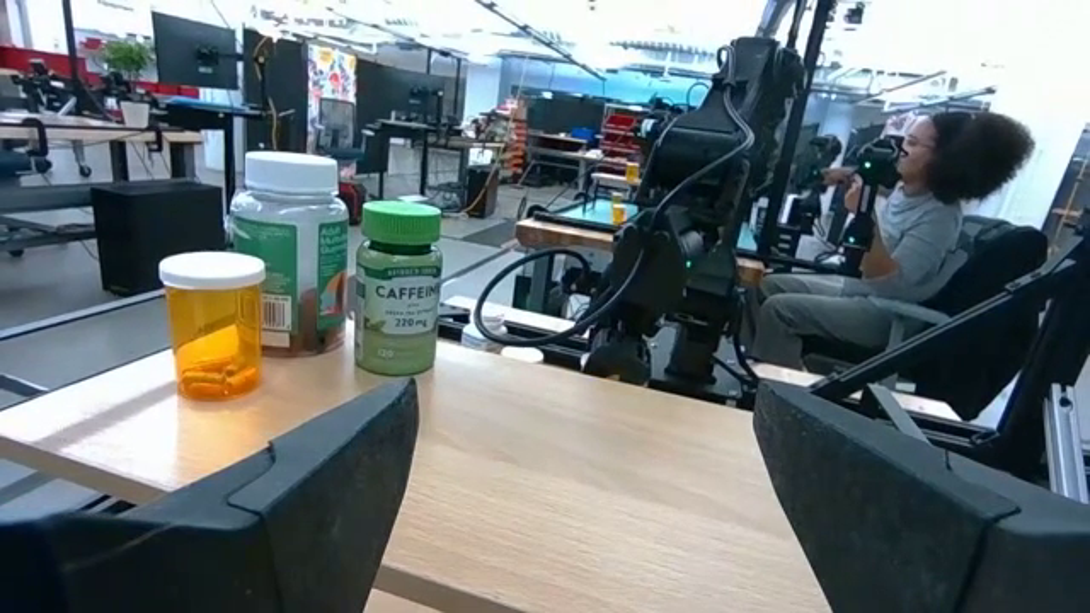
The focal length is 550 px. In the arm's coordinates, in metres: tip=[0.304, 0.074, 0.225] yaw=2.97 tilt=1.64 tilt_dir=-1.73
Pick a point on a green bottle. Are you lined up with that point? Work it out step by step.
Green bottle: at (399, 286)
Where the gripper would land if lowered straight down: below the image
Offset right in the image ≈ -0.091 m
Offset up in the image ≈ 0.200 m
Image right, in the arm's axes = (cos(yaw), sin(yaw)) = (cos(2.97), sin(2.97)) = (-0.985, 0.171)
Image up, in the arm's axes = (-sin(yaw), cos(yaw)) = (-0.171, -0.985)
Move = offset right × image right + offset up × image up = -0.091 × (-0.985, 0.171) + 0.200 × (-0.171, -0.985) = (0.055, -0.213) m
Target = tip + move = (0.304, 0.074) + (0.055, -0.213) = (0.359, -0.139) m
Length of the move = √(0.055² + (-0.213)²) = 0.220 m
Lined up (within 0.02 m)? 0.220 ≥ 0.02, so no
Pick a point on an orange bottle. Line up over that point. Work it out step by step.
Orange bottle: at (213, 324)
Where the gripper would land if lowered straight down: below the image
Offset right in the image ≈ -0.169 m
Offset up in the image ≈ 0.153 m
Image right, in the arm's axes = (cos(yaw), sin(yaw)) = (cos(2.97), sin(2.97)) = (-0.985, 0.171)
Image up, in the arm's axes = (-sin(yaw), cos(yaw)) = (-0.171, -0.985)
Move = offset right × image right + offset up × image up = -0.169 × (-0.985, 0.171) + 0.153 × (-0.171, -0.985) = (0.140, -0.180) m
Target = tip + move = (0.304, 0.074) + (0.140, -0.180) = (0.444, -0.106) m
Length of the move = √(0.140² + (-0.180)²) = 0.228 m
Lined up already (within 0.02 m)? 0.228 ≥ 0.02, so no
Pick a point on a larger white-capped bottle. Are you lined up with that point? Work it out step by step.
Larger white-capped bottle: at (288, 251)
Where the gripper would land if lowered straight down: below the image
Offset right in the image ≈ -0.154 m
Offset up in the image ≈ 0.201 m
Image right, in the arm's axes = (cos(yaw), sin(yaw)) = (cos(2.97), sin(2.97)) = (-0.985, 0.171)
Image up, in the arm's axes = (-sin(yaw), cos(yaw)) = (-0.171, -0.985)
Move = offset right × image right + offset up × image up = -0.154 × (-0.985, 0.171) + 0.201 × (-0.171, -0.985) = (0.117, -0.224) m
Target = tip + move = (0.304, 0.074) + (0.117, -0.224) = (0.421, -0.150) m
Length of the move = √(0.117² + (-0.224)²) = 0.253 m
Lined up (within 0.02 m)? 0.253 ≥ 0.02, so no
